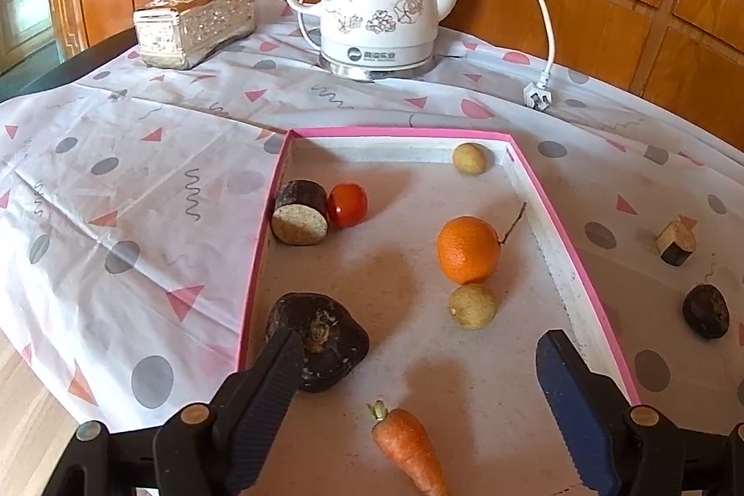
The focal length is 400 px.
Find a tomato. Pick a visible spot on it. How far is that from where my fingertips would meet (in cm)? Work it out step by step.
Where the fingertips would meet: at (417, 330), depth: about 13.1 cm
Tomato: at (347, 205), depth: about 24.8 cm
Forward = object depth - fingertip depth = 24.8 - 13.1 = 11.7 cm
Right of the fingertips: about -4.4 cm
Down from the fingertips: about -4.9 cm
Total distance = sqrt(forward^2 + right^2 + down^2) = sqrt(11.7^2 + (-4.4)^2 + (-4.9)^2) = 13.4 cm
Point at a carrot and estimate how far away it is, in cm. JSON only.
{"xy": [416, 456], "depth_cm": 14.7}
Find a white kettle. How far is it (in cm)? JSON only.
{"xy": [380, 4], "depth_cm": 38.3}
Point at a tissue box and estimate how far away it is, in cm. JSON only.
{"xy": [195, 22], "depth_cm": 42.2}
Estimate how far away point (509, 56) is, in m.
0.493
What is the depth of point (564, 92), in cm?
48.8
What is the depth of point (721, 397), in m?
0.194
